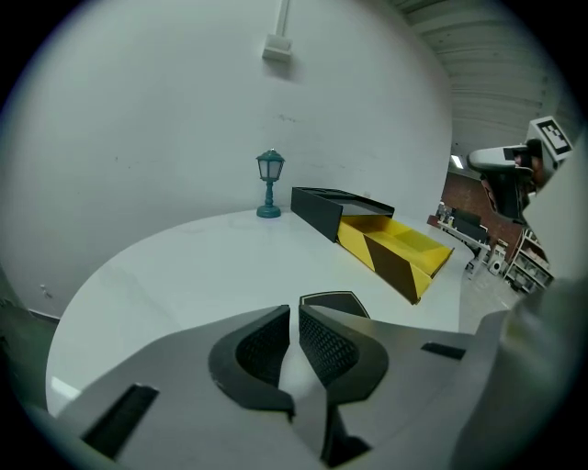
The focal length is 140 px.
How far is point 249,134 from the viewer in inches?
14.52

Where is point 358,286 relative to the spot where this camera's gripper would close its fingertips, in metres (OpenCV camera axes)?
(0.082, 0.017, 0.068)

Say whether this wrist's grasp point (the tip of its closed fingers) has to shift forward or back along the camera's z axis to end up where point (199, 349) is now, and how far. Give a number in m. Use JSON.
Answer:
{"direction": "back", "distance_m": 0.064}

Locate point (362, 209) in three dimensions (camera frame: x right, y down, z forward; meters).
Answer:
(0.174, -0.070, 0.331)

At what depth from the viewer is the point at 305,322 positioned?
0.311 ft

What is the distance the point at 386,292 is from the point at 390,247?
6.06 inches

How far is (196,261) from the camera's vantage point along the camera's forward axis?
0.197 m

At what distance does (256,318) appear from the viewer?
0.082m

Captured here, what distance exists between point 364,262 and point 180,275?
294mm

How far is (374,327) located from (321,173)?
553 millimetres

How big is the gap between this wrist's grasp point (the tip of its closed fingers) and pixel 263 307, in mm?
58

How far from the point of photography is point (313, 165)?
1.627 ft

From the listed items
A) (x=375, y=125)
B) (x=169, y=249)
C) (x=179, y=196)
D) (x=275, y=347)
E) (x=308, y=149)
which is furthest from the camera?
(x=375, y=125)

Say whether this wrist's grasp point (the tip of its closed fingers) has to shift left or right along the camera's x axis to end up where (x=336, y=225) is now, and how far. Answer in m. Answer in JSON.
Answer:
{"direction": "right", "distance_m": 0.077}

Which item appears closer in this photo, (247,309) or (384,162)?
(247,309)

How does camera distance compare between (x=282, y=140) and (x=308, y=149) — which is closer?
(x=282, y=140)

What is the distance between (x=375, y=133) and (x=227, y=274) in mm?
813

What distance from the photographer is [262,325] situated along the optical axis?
2.93 inches

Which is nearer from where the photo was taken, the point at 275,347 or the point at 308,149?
the point at 275,347

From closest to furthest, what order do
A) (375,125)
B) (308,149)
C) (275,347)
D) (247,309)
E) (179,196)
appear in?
(275,347)
(247,309)
(179,196)
(308,149)
(375,125)

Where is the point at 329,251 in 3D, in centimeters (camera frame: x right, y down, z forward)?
(6.5, 2.9, 25.6)

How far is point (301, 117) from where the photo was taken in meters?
0.397

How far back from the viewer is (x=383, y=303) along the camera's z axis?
0.152 meters

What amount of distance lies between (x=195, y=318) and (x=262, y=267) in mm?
111

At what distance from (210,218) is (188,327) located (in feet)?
1.078

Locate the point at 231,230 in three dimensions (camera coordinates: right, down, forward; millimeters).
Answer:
(-147, -14, 302)

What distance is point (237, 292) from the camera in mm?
156
